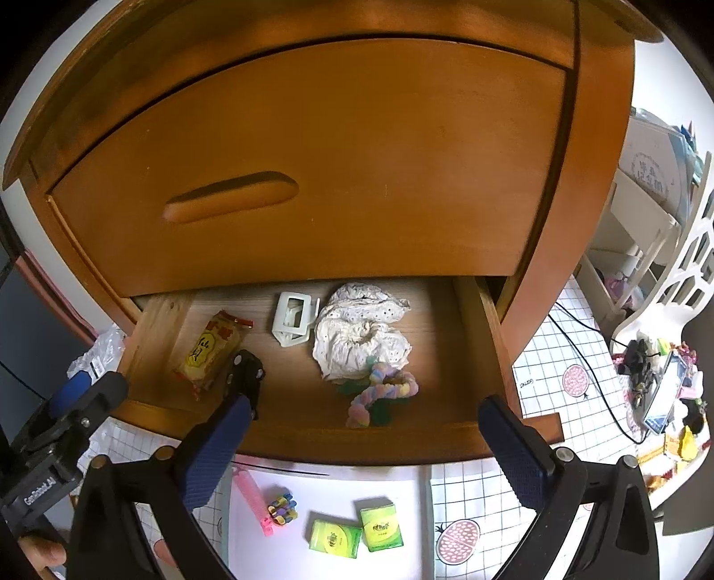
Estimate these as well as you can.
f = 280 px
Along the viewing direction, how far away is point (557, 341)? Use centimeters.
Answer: Somewhere near 38.7 centimeters.
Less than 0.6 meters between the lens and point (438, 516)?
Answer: Yes
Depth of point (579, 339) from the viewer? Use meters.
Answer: About 0.377 meters.
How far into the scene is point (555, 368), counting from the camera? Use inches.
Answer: 14.2 inches or so.
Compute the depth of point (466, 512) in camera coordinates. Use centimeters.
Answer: Its depth is about 26.1 centimeters.
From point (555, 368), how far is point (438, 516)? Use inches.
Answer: Approximately 11.7 inches.
